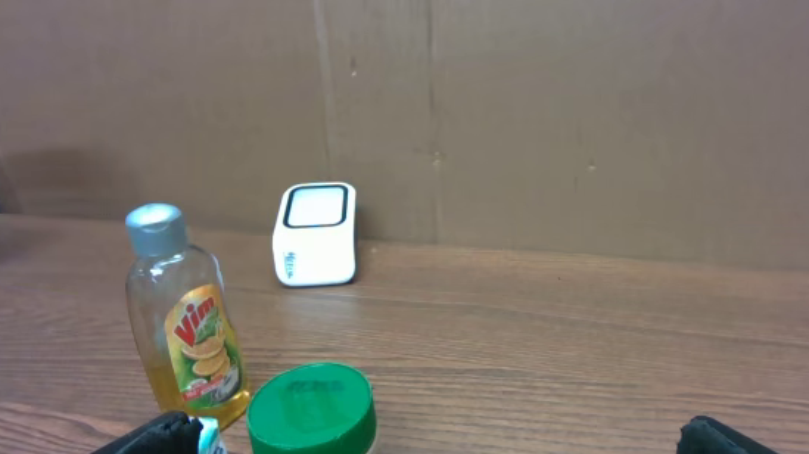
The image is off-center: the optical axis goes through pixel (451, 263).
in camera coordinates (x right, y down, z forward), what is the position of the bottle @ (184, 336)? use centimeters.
[-17.3, 4.8, 30.9]

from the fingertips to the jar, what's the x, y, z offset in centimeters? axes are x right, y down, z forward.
[-7.1, 4.3, 15.1]

